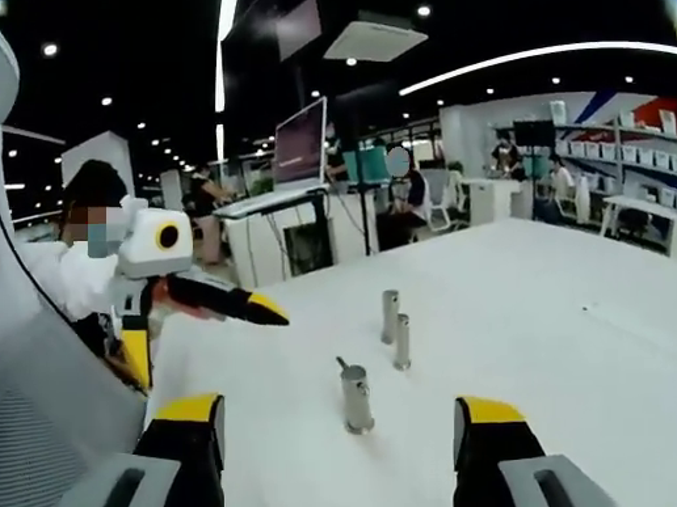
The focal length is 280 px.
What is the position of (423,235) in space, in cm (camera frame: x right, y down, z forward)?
(76.7, -17.4, 246.0)

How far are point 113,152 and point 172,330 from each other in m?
4.520

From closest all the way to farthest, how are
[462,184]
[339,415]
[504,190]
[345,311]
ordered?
[339,415] → [345,311] → [504,190] → [462,184]

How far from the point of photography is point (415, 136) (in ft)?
17.676

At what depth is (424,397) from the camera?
0.232 metres

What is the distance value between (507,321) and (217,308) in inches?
14.38

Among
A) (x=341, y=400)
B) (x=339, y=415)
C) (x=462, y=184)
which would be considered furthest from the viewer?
(x=462, y=184)

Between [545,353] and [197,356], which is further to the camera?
[197,356]

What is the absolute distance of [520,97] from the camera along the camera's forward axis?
12.781 feet

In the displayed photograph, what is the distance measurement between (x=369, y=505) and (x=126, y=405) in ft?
0.905

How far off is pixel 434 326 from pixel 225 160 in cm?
517.2

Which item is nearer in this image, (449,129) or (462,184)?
(462,184)

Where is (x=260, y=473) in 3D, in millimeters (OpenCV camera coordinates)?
(-61, 174, 165)

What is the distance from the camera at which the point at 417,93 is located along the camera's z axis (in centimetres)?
520.6

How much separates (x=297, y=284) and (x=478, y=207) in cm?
316.9

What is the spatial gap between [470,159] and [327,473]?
5920 millimetres

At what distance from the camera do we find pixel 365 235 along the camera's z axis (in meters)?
2.003

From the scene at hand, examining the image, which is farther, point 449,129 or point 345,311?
point 449,129

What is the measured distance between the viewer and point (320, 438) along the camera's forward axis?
0.202 metres

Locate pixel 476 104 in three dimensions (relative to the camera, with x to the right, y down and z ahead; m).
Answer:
(2.826, -3.104, 4.624)

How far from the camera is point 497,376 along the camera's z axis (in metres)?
0.236

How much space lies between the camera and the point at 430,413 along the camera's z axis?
0.211 meters

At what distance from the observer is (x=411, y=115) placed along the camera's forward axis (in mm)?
5355
